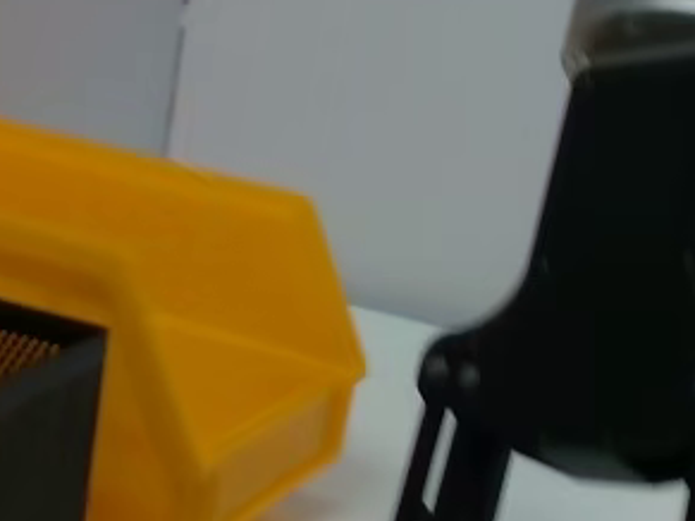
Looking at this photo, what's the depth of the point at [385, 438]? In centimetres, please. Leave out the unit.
66
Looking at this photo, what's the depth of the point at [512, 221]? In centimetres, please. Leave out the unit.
86
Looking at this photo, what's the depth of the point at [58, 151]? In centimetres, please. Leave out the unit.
58
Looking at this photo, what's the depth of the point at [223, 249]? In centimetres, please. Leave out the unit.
56
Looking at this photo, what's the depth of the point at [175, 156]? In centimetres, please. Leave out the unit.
91
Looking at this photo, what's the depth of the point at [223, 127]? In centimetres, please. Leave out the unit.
90
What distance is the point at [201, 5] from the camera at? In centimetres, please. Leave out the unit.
88
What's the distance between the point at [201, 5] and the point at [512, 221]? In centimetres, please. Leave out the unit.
23
